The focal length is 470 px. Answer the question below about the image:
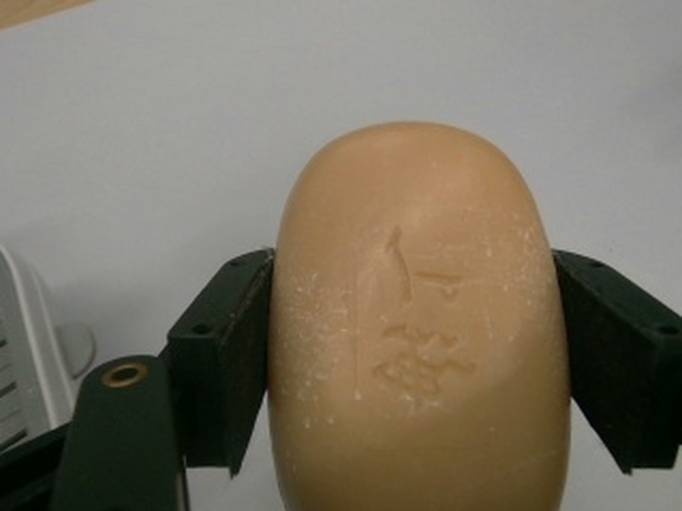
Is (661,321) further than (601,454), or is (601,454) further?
(601,454)

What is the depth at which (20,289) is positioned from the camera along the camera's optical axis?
15.3 cm

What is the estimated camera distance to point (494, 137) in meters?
0.258

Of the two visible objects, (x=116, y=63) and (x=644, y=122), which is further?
(x=116, y=63)

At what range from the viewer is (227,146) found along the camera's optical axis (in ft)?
0.836

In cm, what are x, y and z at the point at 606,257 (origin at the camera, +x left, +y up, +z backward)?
(-12.8, -0.1, -21.8)

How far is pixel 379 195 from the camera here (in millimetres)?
81

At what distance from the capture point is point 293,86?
0.279 metres

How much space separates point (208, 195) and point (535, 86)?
8.10 inches

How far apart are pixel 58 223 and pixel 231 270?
7.19 inches

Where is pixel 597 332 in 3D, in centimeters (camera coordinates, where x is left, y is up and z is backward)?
(-4.3, -1.3, -7.6)

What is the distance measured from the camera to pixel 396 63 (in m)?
0.291

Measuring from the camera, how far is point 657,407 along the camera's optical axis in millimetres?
65

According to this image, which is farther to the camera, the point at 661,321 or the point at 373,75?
the point at 373,75

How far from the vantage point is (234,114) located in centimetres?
26.7

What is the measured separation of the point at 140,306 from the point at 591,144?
250 mm

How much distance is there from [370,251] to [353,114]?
0.206 metres

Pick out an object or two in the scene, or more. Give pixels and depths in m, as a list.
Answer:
- soap (417, 321): 0.072 m
